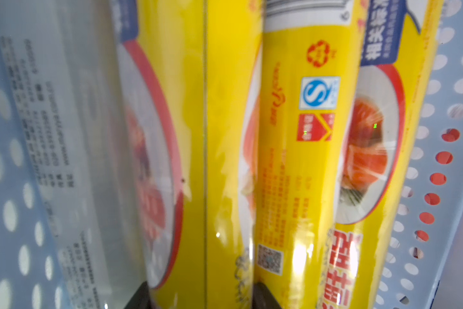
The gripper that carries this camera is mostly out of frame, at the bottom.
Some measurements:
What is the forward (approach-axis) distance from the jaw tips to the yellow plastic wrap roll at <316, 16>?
15 mm.
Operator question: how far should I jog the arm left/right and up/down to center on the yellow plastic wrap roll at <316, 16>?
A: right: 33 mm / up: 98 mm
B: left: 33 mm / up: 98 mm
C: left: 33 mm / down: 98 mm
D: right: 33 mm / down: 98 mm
A: right: 33 mm / up: 98 mm
